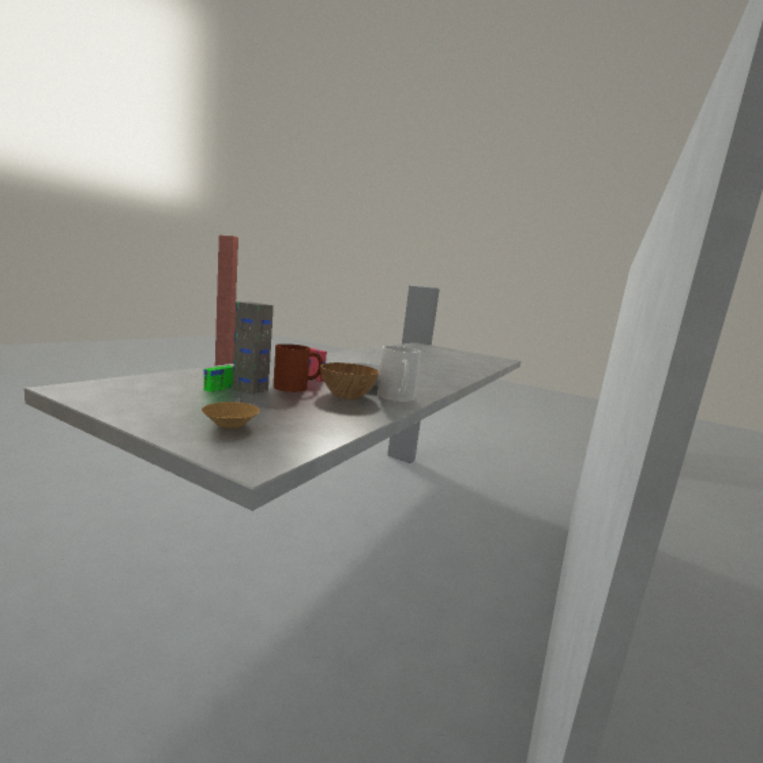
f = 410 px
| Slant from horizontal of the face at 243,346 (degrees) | 90 degrees |
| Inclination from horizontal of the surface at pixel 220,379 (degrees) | 90 degrees |
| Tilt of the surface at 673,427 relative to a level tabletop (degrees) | 90 degrees |
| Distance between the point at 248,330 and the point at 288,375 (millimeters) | 126 millimetres |
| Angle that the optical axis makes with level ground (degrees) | 12 degrees |
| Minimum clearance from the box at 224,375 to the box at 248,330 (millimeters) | 10 millimetres |
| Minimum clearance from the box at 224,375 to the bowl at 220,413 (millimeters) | 150 millimetres |
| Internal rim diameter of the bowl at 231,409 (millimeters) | 83 millimetres |
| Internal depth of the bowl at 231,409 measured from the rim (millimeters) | 18 millimetres |
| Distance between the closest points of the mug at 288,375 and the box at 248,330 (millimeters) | 20 millimetres |
